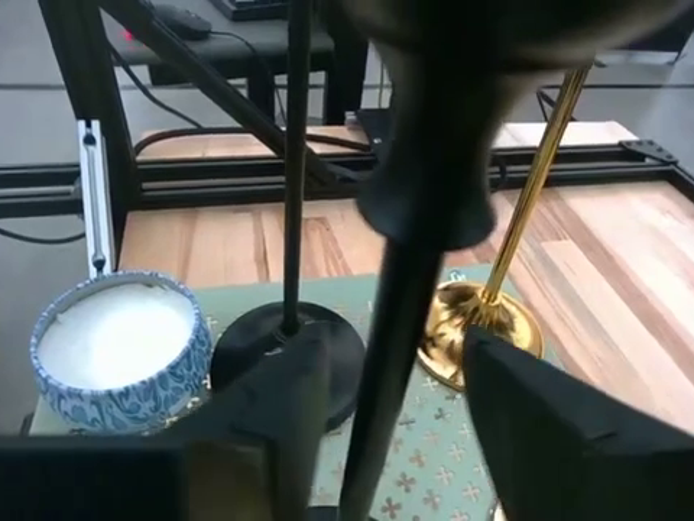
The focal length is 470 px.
Which is closer: point (0, 320), point (324, 54)? Tell me briefly.
The closer one is point (324, 54).
Need the closer of point (434, 353) and point (25, 22) to the camera. Tell me briefly.
Going with point (434, 353).
camera to point (587, 353) distance pls
Measure in cm. Tell me briefly.
It's about 42.1 cm away.
How far apart, point to point, are point (0, 320) and point (25, 22)? Measure in cm. Tell me briefly.
Looks like 275.6 cm.
Please determine whether point (649, 222) is closer to the camera than point (246, 64). Write 1 for yes and 0 for no.
1
